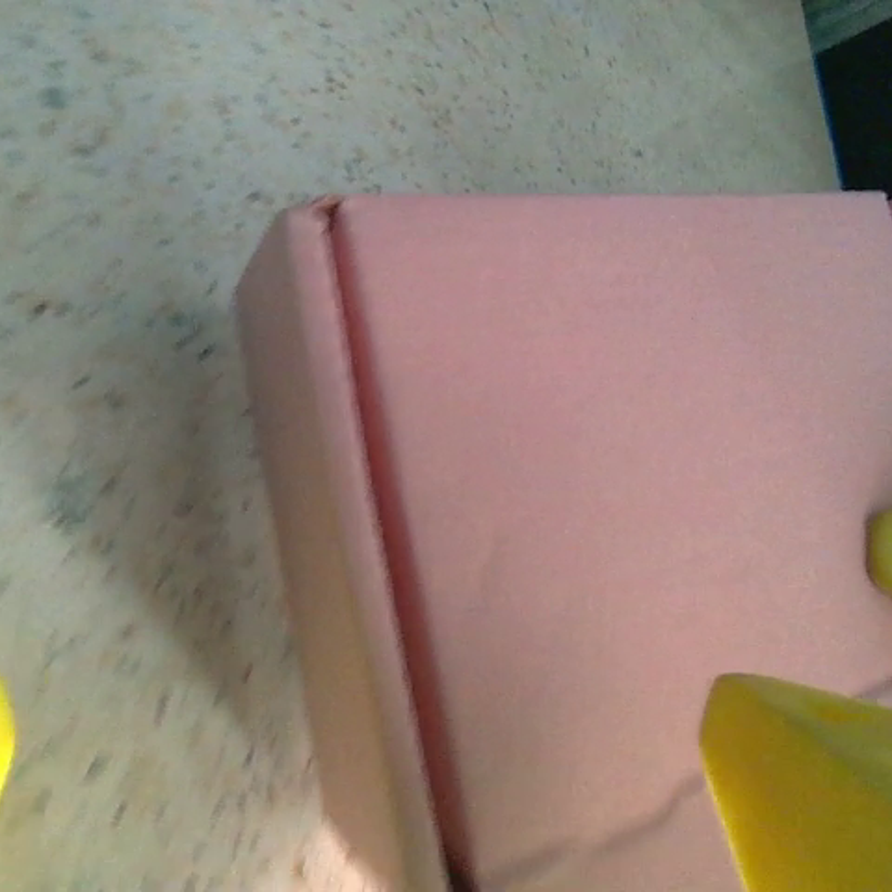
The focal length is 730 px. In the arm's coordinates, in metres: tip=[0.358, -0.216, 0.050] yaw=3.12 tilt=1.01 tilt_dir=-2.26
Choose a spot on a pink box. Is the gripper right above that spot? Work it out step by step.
Pink box: at (584, 441)
Spot straight below the gripper: (178, 691)
Offset right in the picture ≈ 0.040 m
Offset up in the picture ≈ 0.041 m
Picture right, in the arm's axes = (cos(yaw), sin(yaw)) = (cos(3.12), sin(3.12)) = (-1.000, 0.022)
Picture up, in the arm's axes = (-sin(yaw), cos(yaw)) = (-0.022, -1.000)
Move = offset right × picture right + offset up × picture up = 0.040 × (-1.000, 0.022) + 0.041 × (-0.022, -1.000) = (-0.041, -0.040) m
New position = tip + move = (0.358, -0.216) + (-0.041, -0.040) = (0.317, -0.256) m
Length of the move = √((-0.041)² + (-0.040)²) = 0.057 m
Lined up (within 0.02 m)? 0.057 ≥ 0.02, so no
